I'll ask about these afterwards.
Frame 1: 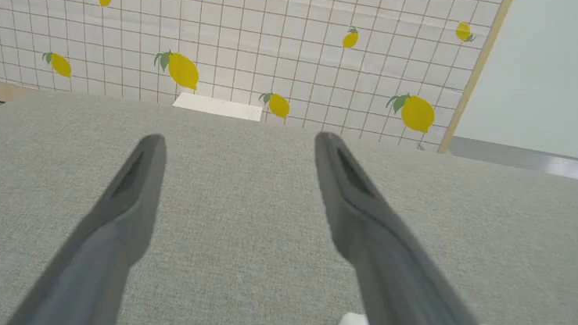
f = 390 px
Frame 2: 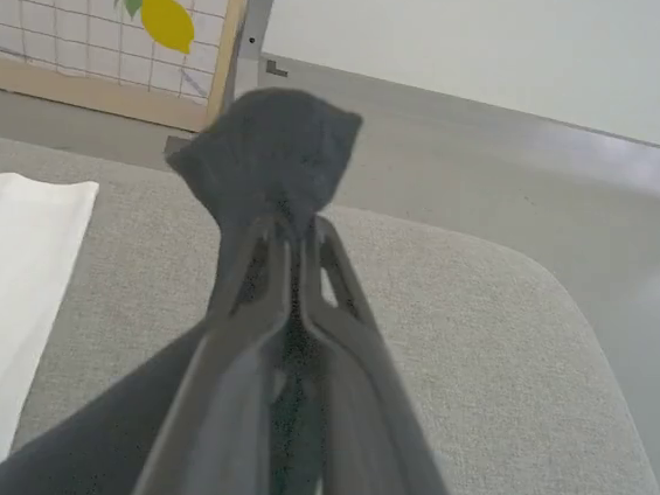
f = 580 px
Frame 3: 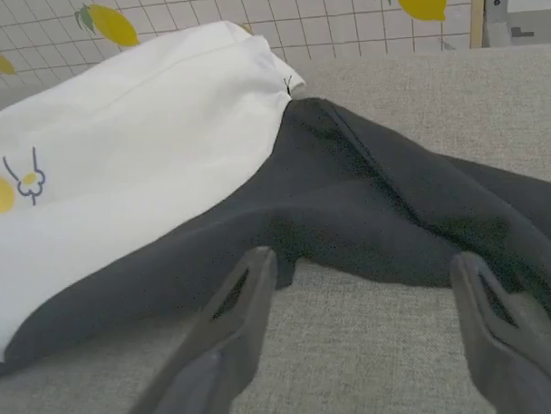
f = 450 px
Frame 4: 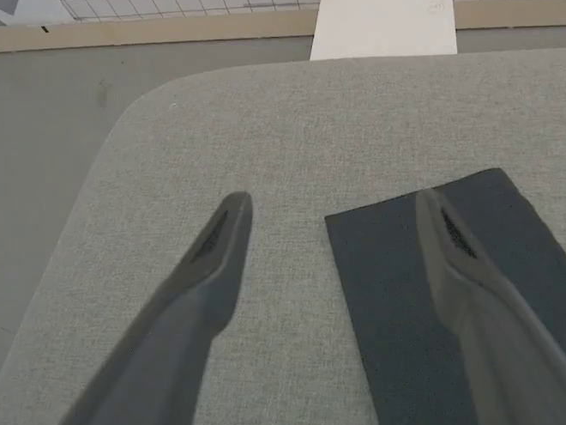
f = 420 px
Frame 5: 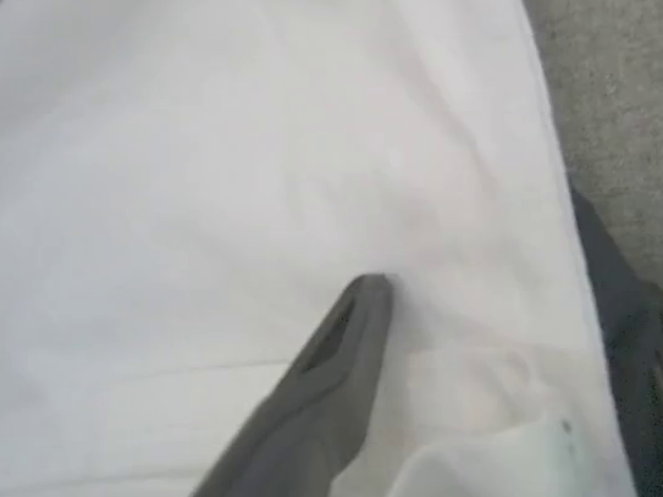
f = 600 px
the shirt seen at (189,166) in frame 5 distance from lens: 6 inches
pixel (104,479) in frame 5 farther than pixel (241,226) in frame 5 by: 1 inch
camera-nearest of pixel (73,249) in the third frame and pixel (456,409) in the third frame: Pixel (456,409) in the third frame
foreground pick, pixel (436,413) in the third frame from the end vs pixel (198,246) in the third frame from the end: Pixel (436,413) in the third frame from the end
